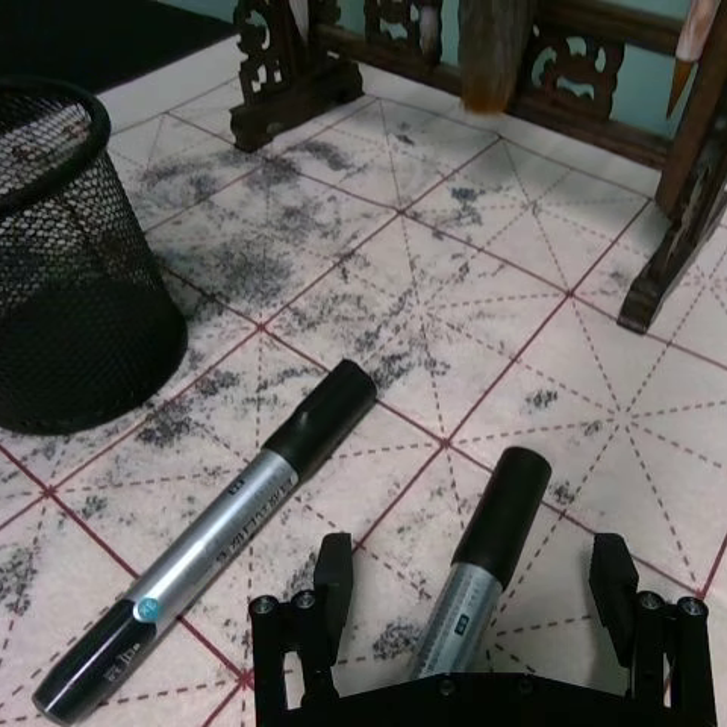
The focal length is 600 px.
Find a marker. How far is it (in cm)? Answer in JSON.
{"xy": [106, 655], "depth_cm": 16.4}
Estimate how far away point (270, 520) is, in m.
0.20
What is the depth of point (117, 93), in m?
0.41
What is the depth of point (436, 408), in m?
0.24
